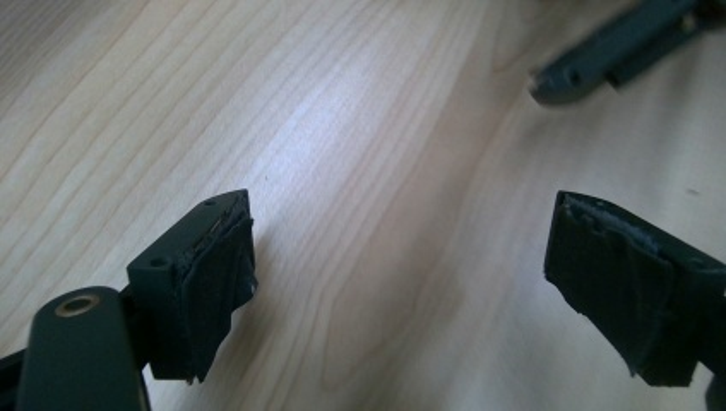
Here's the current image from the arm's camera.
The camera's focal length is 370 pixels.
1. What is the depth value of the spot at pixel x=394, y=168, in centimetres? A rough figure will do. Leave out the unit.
13
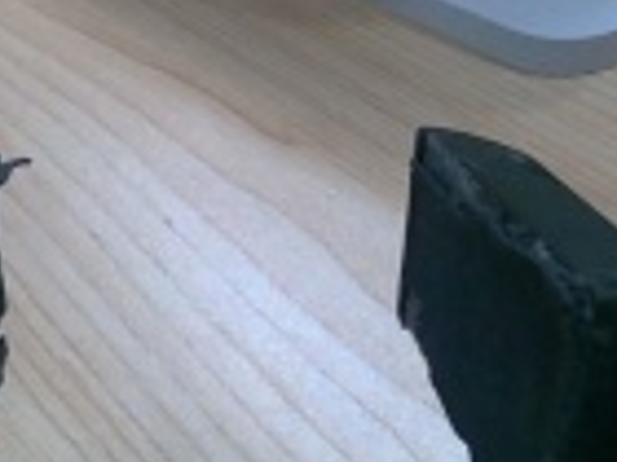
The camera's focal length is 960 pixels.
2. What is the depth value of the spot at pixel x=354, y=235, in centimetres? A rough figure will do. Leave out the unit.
21
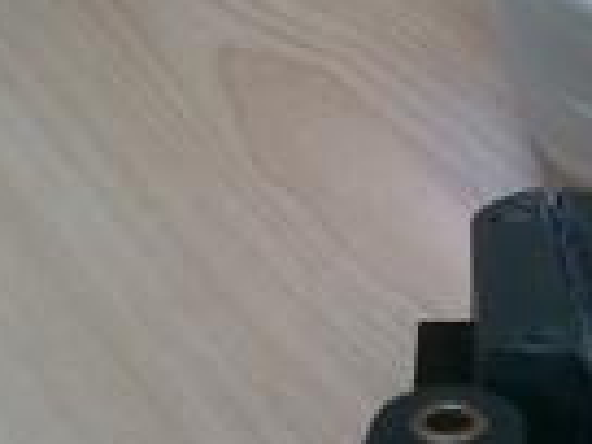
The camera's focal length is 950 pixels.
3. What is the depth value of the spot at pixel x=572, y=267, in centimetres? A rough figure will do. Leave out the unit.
9
